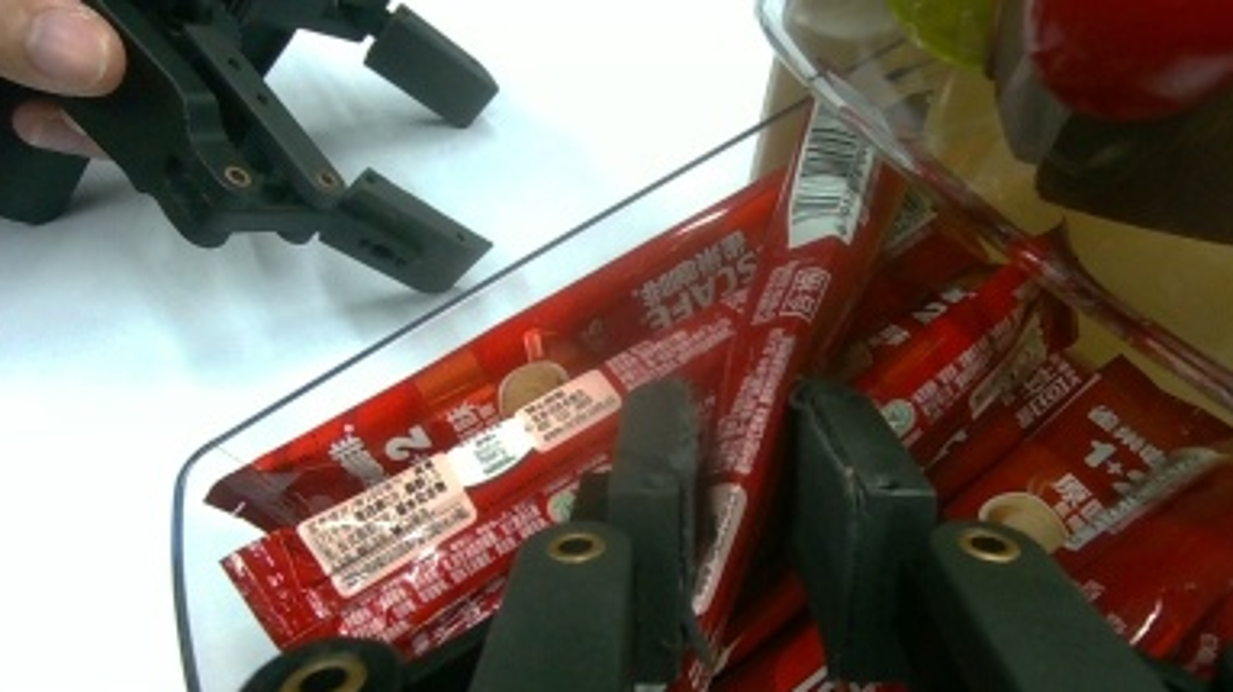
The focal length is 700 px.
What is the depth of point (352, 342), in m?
0.20
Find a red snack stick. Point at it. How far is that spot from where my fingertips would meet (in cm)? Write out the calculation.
Where the fingertips would meet: pixel (730, 427), depth ≈ 11.2 cm
Red snack stick: pixel (687, 265), depth ≈ 12.8 cm
Forward = object depth − fingertip depth = 12.8 − 11.2 = 1.6 cm
Right of the fingertips ≈ -0.7 cm
Down from the fingertips ≈ -2.9 cm
Straight-line distance = √(forward² + right² + down²) = √(1.6² + (-0.7)² + (-2.9)²) = 3.4 cm
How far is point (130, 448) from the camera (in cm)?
17.3
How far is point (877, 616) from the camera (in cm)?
7.3
